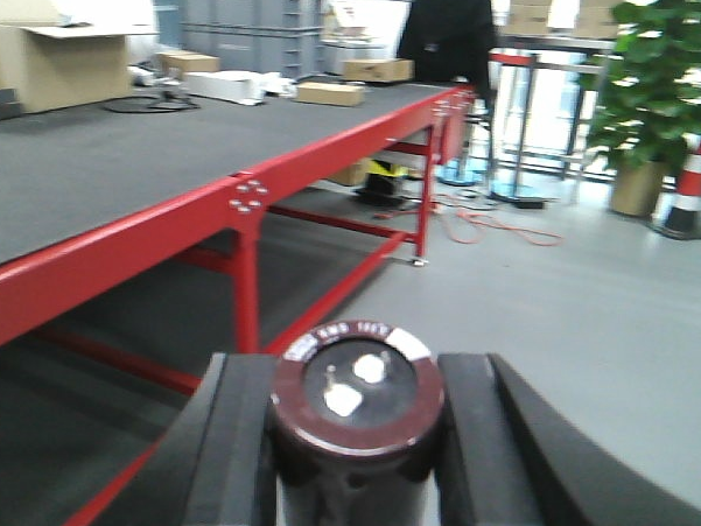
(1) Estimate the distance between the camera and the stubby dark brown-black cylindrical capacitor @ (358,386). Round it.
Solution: ~0.1 m
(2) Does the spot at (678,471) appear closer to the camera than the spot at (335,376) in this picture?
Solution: no
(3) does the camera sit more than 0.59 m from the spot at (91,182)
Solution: yes
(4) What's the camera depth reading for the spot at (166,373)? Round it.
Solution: ~1.7 m
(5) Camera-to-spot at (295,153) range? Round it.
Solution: ~1.5 m
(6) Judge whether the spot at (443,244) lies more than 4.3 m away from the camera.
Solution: no
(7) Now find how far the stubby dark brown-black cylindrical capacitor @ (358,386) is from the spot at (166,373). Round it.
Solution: ~1.7 m
